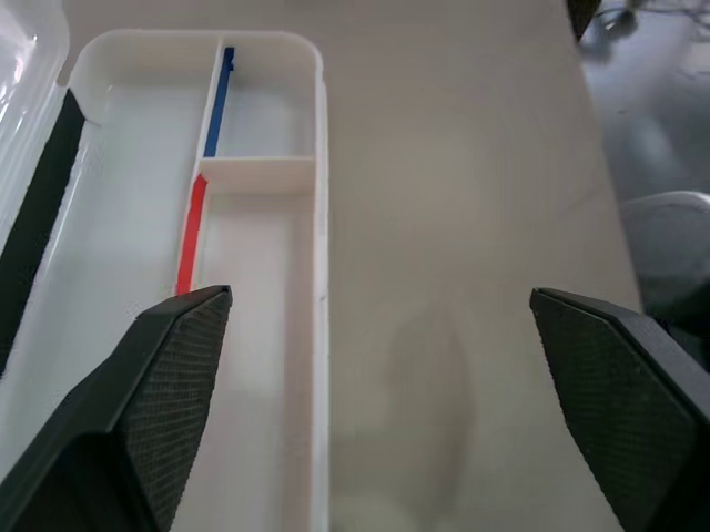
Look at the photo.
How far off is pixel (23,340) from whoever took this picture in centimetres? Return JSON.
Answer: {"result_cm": 12.1}
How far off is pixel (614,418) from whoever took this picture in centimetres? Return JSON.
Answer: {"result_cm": 7.1}
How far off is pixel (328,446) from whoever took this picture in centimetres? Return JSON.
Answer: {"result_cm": 11.0}
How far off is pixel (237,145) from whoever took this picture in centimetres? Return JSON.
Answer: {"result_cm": 15.8}
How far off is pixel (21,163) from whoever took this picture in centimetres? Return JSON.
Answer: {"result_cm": 13.2}
